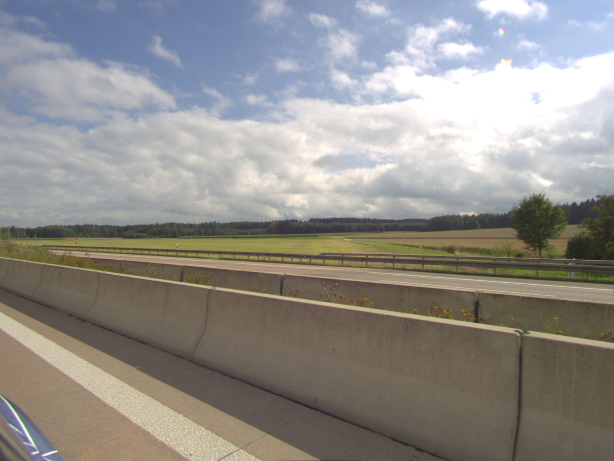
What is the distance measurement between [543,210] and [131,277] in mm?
42474

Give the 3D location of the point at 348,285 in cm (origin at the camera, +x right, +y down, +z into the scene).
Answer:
(147, 185, 1330)

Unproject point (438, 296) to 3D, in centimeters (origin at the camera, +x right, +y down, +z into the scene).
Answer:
(374, 180, 1073)

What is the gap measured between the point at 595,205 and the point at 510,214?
10111mm

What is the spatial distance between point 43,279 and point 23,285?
1325 mm

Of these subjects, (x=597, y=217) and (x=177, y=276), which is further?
(x=597, y=217)

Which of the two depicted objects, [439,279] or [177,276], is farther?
[439,279]

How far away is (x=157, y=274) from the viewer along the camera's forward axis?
32.5ft

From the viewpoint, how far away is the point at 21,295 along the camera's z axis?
32.1ft

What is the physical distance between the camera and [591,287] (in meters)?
13.8

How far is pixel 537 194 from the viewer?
4078 centimetres

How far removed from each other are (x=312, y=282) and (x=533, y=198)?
1441 inches

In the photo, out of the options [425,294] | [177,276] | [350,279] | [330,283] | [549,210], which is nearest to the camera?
[177,276]

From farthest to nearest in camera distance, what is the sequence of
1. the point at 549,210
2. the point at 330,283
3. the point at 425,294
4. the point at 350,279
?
the point at 549,210, the point at 350,279, the point at 330,283, the point at 425,294

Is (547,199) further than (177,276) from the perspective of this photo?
Yes

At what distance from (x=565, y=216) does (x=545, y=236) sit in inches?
115

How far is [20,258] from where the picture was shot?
12.9 metres

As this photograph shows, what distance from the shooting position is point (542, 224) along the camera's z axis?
1540 inches

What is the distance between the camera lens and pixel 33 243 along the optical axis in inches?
618

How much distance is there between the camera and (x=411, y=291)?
37.3ft

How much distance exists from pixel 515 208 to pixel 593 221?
943cm

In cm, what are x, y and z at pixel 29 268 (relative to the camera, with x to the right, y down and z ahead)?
(-710, 95, 1014)

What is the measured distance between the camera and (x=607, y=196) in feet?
110
